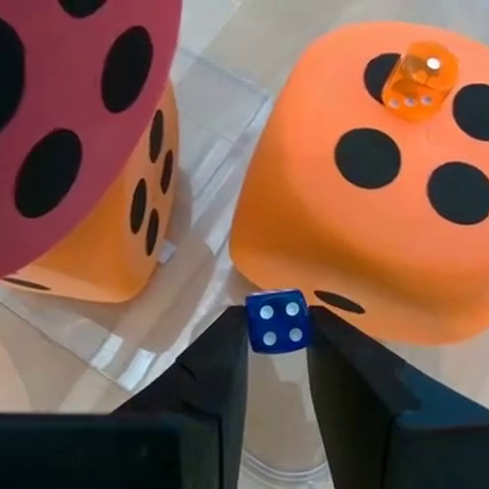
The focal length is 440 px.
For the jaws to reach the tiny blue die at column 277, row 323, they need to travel 1 millimetre to the right, 4 millimetres up and 7 millimetres back.
